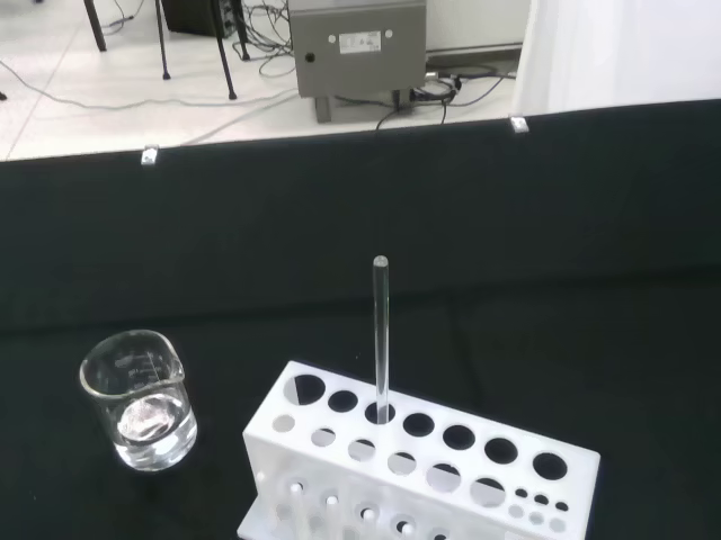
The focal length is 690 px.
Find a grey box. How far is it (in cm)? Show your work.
Position in the image: (356, 47)
Edge pixels: (294, 48), (425, 48)
Apparent size = 425 - 294 = 131 px
Real size ≈ 43.7 cm
Depth = focal length × real size / apparent size = 690 × 43.7 / 131 = 230.2 cm
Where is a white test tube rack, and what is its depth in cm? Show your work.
Position in the image: (442, 473)
Edge pixels: (247, 451), (588, 451)
Apparent size = 588 - 247 = 341 px
Real size ≈ 23.0 cm
Depth = focal length × real size / apparent size = 690 × 23.0 / 341 = 46.5 cm
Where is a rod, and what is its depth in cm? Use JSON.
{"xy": [381, 298], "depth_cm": 37.5}
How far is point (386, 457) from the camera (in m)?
0.45
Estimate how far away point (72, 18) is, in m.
3.26
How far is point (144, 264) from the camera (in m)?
0.75
